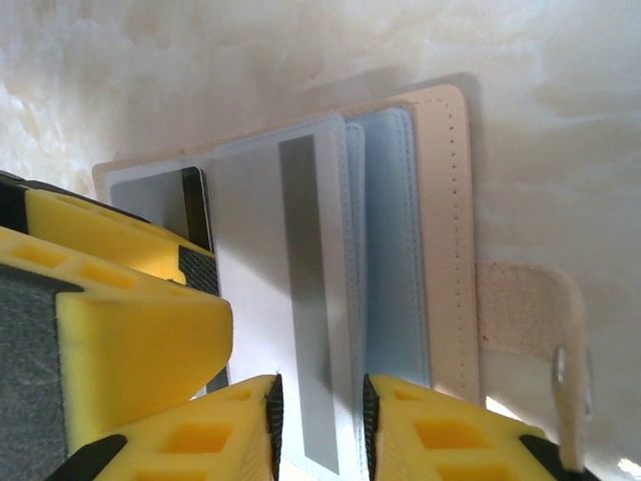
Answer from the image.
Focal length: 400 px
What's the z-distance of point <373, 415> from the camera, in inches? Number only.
3.3
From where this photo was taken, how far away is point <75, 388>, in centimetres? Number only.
6.2
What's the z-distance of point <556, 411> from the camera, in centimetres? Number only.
8.7
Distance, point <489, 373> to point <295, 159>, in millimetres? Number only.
72
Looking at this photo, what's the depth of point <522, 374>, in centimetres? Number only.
9.3
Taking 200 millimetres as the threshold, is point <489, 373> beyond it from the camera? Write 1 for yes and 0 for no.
0
